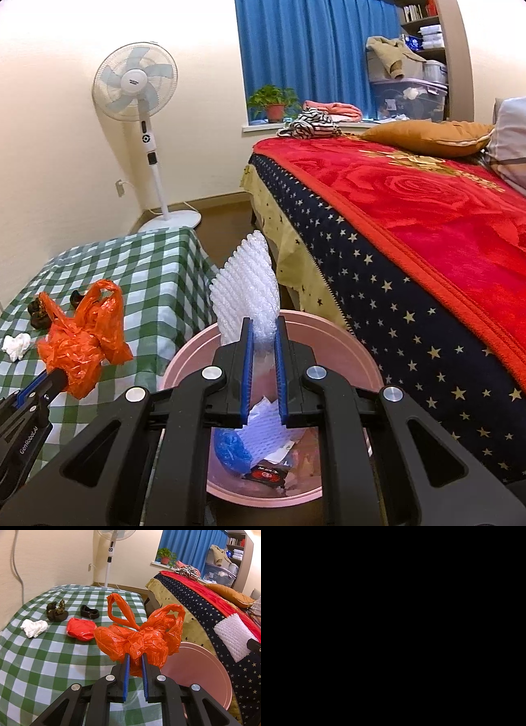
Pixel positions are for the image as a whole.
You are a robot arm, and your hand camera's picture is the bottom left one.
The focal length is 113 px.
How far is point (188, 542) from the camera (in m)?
1.60
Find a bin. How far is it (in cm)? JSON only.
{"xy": [200, 669], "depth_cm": 32.9}
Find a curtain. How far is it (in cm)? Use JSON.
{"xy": [191, 540], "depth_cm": 155.3}
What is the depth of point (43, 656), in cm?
17.1
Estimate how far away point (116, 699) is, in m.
0.06
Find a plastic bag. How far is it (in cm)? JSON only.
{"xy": [141, 636], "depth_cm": 13.3}
